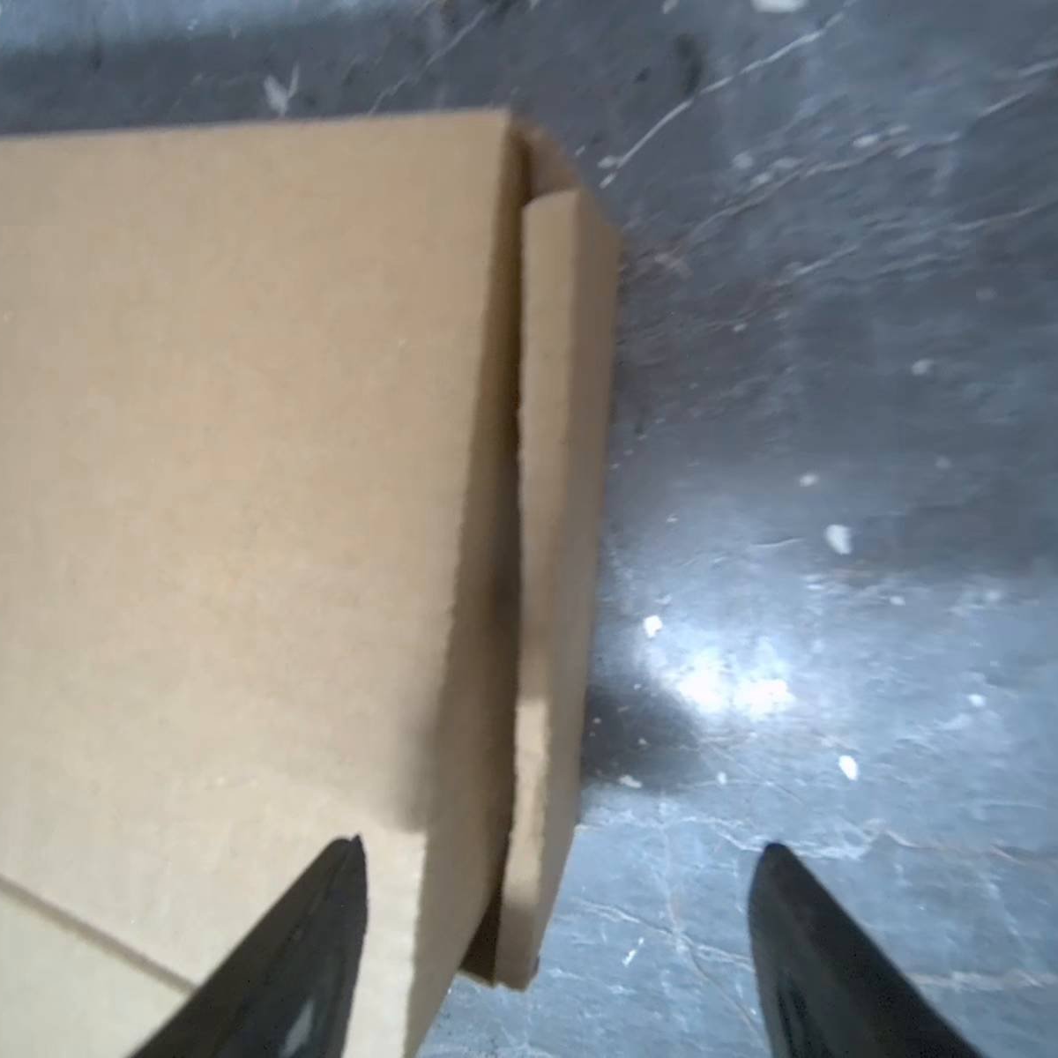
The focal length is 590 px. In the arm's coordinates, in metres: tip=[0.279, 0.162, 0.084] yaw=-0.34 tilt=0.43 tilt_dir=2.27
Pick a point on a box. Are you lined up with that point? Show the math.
Box: at (180, 398)
Spot straight below the gripper: (651, 657)
Offset right in the image ≈ -0.085 m
Offset up in the image ≈ 0.066 m
Image right, in the arm's axes = (cos(yaw), sin(yaw)) = (cos(-0.34), sin(-0.34)) = (0.943, -0.333)
Image up, in the arm's axes = (-sin(yaw), cos(yaw)) = (0.333, 0.943)
Move = offset right × image right + offset up × image up = -0.085 × (0.943, -0.333) + 0.066 × (0.333, 0.943) = (-0.058, 0.091) m
New position = tip + move = (0.279, 0.162) + (-0.058, 0.091) = (0.221, 0.253) m
Distance to move = √((-0.058)² + 0.091²) = 0.108 m
Lined up (within 0.02 m)? 0.108 ≥ 0.02, so no
